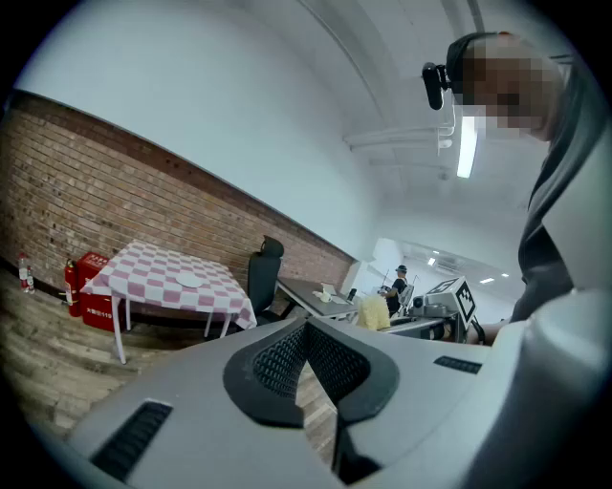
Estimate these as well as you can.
Prompt: How far is the surface at (341, 229) from where the picture was taken? [metres] Roughly is fine. Answer in JSON.
Response: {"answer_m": 2.1}

Prompt: dist the surface at (282, 278) to the surface at (414, 236)? [metres] Roughly is fine. Answer in JSON.
Response: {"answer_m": 2.5}

Prompt: Depth reading at the surface at (218, 255)? [metres] Roughly is fine. Answer in JSON.
Response: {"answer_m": 1.2}

Prompt: What's the depth to the surface at (318, 250)? [metres] Roughly is fine. Answer in JSON.
Response: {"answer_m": 2.1}

Prompt: Say the depth of the surface at (278, 188). [metres] Roughly is fine. Answer in JSON.
Response: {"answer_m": 1.3}

Prompt: Roughly how much farther back than the surface at (282, 278) is the surface at (414, 236)? [metres] Roughly is fine. Answer in JSON.
Response: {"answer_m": 0.6}

Prompt: Let me know the depth of the surface at (302, 277). [metres] Roughly is fine. Answer in JSON.
Response: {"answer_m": 2.0}

